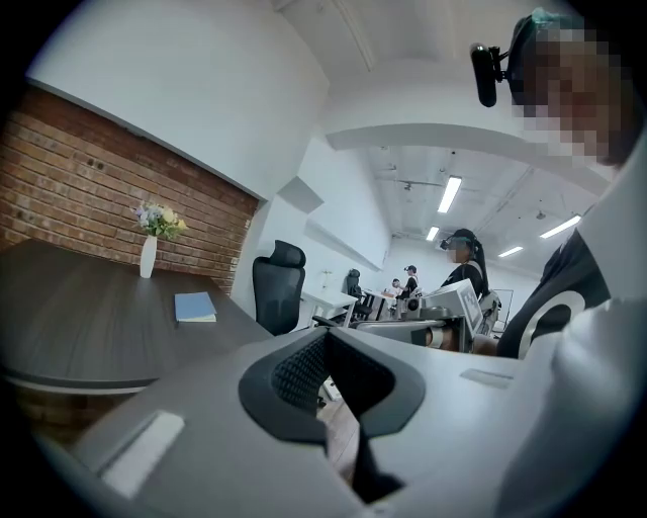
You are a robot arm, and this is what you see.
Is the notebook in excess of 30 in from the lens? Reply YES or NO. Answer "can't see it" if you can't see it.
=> NO.
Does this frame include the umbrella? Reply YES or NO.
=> NO.
